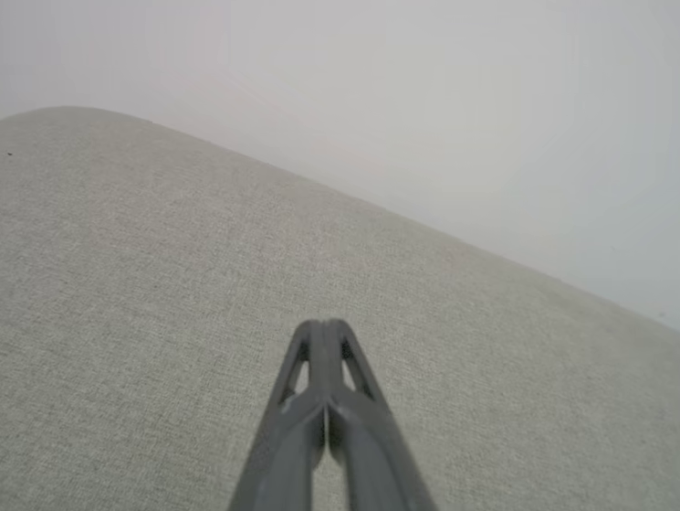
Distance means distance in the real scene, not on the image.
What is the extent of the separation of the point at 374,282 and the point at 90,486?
21.6 cm

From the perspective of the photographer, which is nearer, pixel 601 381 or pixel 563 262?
pixel 601 381

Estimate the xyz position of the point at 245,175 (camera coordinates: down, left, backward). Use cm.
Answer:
(-7.7, 9.0, -42.1)

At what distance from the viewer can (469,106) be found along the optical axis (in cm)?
61.3

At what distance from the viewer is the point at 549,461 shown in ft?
0.823

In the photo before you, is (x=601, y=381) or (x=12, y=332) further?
(x=601, y=381)

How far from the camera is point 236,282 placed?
0.287 m

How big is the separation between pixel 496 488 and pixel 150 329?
0.199 metres

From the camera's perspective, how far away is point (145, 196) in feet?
1.123

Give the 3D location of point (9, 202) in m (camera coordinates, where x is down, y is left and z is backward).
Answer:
(-0.035, 0.219, -0.286)

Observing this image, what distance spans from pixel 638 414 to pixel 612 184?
0.465 meters

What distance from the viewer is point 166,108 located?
0.628 m

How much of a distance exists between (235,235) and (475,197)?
1.505 ft

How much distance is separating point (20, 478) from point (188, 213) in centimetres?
21.0

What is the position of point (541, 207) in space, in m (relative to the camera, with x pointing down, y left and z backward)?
(-0.073, -0.308, -0.693)

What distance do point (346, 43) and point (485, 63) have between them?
17.9 centimetres

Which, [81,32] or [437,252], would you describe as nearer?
[437,252]

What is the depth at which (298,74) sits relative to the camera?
0.599 m

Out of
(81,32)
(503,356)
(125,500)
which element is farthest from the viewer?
(81,32)

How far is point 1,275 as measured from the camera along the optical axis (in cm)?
23.2

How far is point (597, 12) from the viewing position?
21.01 inches

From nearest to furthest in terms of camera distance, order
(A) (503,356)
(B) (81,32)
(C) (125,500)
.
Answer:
(C) (125,500), (A) (503,356), (B) (81,32)

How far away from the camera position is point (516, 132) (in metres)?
0.630
